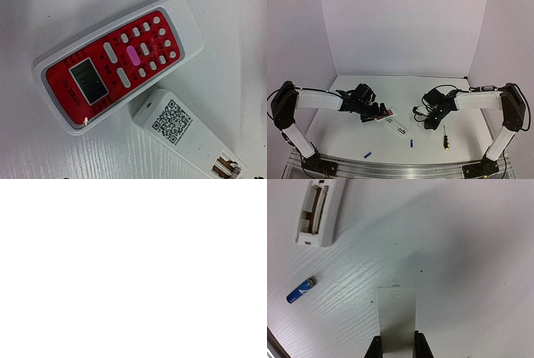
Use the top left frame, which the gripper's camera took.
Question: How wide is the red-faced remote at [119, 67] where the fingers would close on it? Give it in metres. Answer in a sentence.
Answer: The red-faced remote at [119, 67] is roughly 0.051 m across.

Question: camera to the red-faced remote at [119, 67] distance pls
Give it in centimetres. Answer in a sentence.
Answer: In this image, the depth of the red-faced remote at [119, 67] is roughly 13.8 cm.

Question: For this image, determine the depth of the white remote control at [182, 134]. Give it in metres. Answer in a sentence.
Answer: From the viewpoint of this photo, the white remote control at [182, 134] is 0.164 m away.

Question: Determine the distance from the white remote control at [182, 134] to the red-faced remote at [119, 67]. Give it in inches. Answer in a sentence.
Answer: The distance of the white remote control at [182, 134] from the red-faced remote at [119, 67] is about 2.8 in.

